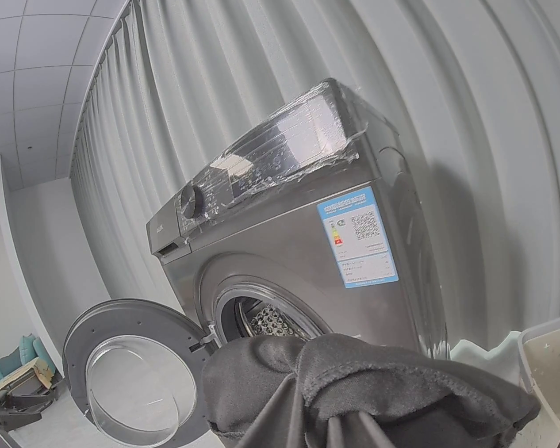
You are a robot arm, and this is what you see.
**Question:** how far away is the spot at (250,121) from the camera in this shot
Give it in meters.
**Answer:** 1.000

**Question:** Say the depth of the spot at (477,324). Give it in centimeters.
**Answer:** 60.1

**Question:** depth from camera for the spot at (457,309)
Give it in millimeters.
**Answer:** 663

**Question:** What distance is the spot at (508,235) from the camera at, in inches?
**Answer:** 21.3

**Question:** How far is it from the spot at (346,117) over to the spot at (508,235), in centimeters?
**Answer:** 76.4

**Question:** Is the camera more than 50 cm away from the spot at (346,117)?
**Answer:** No.

